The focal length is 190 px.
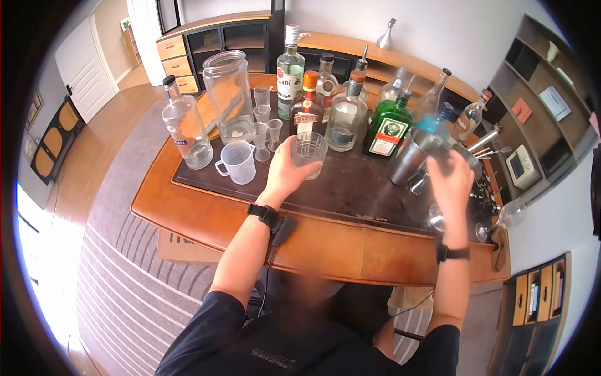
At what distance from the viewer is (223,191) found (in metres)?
0.457

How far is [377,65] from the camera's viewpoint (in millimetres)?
1343

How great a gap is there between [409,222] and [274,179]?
13.99 inches

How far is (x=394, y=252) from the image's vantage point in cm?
41.5

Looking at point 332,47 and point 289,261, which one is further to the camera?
point 332,47

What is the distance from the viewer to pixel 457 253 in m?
0.273

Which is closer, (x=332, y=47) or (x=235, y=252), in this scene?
(x=235, y=252)

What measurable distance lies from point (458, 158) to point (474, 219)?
0.363 meters

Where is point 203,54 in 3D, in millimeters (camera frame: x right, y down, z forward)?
(-989, -1239, 1215)

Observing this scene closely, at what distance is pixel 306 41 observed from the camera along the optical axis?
43.63 inches

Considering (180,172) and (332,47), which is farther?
(332,47)

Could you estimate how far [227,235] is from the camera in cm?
40.3

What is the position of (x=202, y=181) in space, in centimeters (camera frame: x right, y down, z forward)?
(-29.8, -2.5, 46.3)

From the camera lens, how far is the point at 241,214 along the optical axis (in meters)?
0.431

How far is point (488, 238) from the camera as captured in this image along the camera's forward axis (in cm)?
46.4

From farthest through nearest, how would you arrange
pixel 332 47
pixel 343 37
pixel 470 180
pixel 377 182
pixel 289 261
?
pixel 343 37, pixel 332 47, pixel 377 182, pixel 289 261, pixel 470 180

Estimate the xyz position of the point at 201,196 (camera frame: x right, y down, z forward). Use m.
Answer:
(-0.286, 0.015, 0.437)

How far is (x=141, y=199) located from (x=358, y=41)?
1812mm

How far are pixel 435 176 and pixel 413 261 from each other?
22.9 cm

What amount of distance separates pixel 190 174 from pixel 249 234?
293mm

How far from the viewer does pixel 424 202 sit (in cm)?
50.0

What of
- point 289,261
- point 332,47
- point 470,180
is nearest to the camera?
point 470,180

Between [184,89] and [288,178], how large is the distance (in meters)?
2.161
